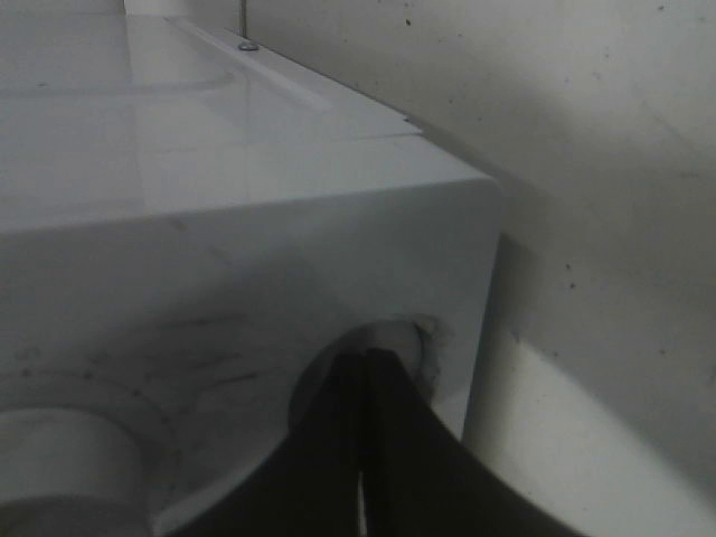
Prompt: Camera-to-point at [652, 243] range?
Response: Roughly 10.5 centimetres.

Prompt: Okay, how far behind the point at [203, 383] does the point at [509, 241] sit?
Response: Roughly 4.3 centimetres.

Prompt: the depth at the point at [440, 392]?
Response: Roughly 12.8 centimetres.

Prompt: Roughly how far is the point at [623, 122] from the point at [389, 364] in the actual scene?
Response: Roughly 6.4 centimetres.

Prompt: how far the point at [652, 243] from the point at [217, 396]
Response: Roughly 8.5 centimetres.

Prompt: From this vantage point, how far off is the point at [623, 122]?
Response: Roughly 10.8 centimetres.

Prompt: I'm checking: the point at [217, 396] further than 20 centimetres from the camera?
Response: No.

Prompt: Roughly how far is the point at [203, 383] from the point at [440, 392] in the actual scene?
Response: Roughly 5.6 centimetres.

